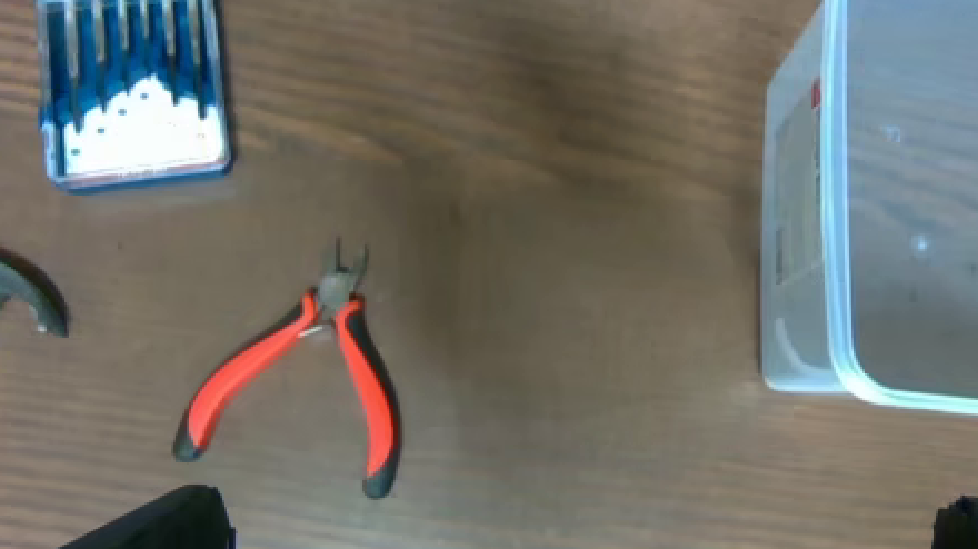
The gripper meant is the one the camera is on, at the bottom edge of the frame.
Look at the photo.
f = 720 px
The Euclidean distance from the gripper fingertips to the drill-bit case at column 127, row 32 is 338 millimetres.
